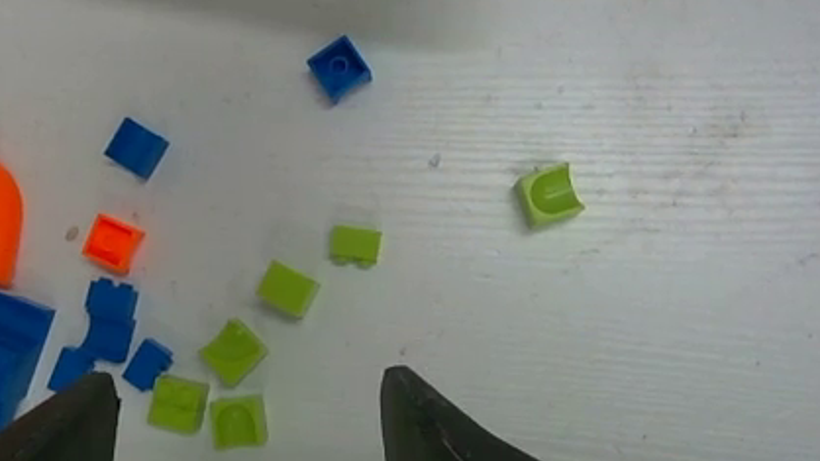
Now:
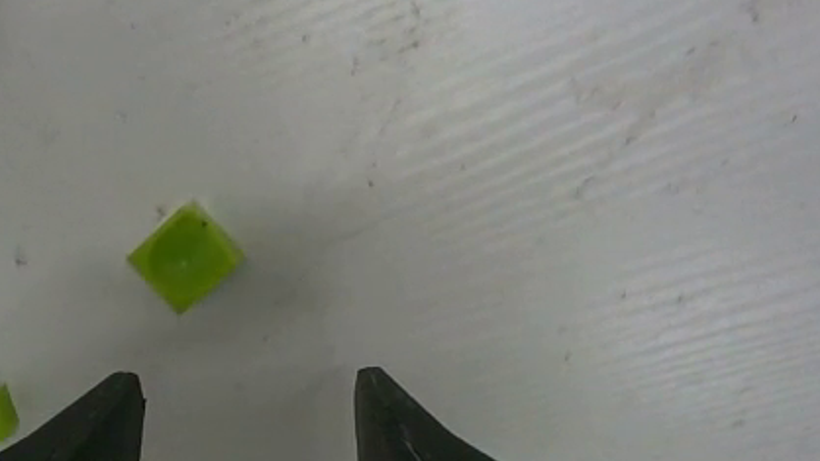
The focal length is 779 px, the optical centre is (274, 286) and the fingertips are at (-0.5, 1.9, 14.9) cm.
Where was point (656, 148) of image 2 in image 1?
out of view
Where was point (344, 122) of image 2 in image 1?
[673, 162]
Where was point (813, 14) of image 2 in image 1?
out of view
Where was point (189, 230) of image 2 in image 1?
[562, 177]
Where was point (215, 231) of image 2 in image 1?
[575, 186]
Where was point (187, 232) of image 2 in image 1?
[561, 178]
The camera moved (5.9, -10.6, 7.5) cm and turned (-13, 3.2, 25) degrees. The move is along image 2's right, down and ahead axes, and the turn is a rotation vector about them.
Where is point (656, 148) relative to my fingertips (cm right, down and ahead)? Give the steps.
Same point in image 1: out of view, so can't triangulate
Estimated depth ≈ 15.2 cm
Right of the camera = (x − centre x) × depth / focal length = (656 − 274) × 15.2 / 779 = 7.5 cm
Down from the camera = (y − centre y) × depth / focal length = (148 − 286) × 15.2 / 779 = -2.7 cm
From the fingertips = (right, down, depth) − fingertips = (7.5, -2.7, 15.2) − (-0.5, 1.9, 14.9) = (8.0, -4.6, 0.3) cm
Between the fingers? no
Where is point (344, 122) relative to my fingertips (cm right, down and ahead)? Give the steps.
Same point in image 1: (673, 162)
Lens distortion: small
With the camera's turn undone = (673, 162) rotated by (13, -3.2, -25) degrees = (519, -182)
Shift in y = -182 − 122 = -304 px
Pixels from centre = -182 − 286 = -468 px
Depth = (focal length × move down − pixels from centre × move ahead) / shift = (779 × (-10.6) − (-468) × 7.5) / (-304) = (-8257.4 − (-3510)) / (-304) = -4747.4 / (-304) = 15.6 cm
Right of the camera = (x − centre x) × depth / focal length = (344 − 274) × 15.6 / 779 = 1.4 cm
Down from the camera = (y − centre y) × depth / focal length = (122 − 286) × 15.6 / 779 = -3.3 cm
From the fingertips = (right, down, depth) − fingertips = (1.4, -3.3, 15.6) − (-0.5, 1.9, 14.9) = (1.9, -5.2, 0.7) cm
Between the fingers? no
